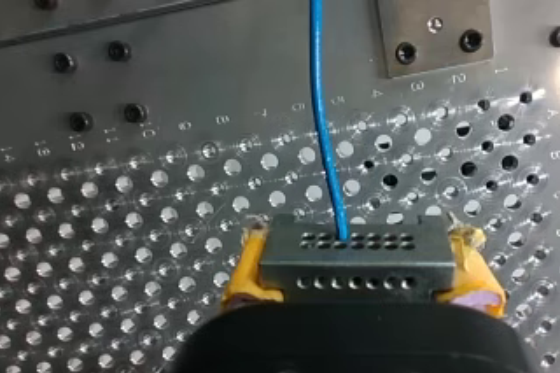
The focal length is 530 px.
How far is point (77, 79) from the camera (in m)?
0.273
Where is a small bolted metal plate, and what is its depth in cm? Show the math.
Position in the image: (436, 35)
Edge pixels: (381, 39), (491, 29)
Span in the image = sqrt((491 - 381)**2 + (39 - 29)**2) = 110 px
Real span ~ 5.2 cm
Depth = focal length * real span / span in the image = 530 * 5.2 / 110 = 25.1 cm
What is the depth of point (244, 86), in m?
0.269
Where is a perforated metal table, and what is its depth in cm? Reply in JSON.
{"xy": [118, 263], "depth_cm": 29.5}
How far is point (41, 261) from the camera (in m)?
0.298
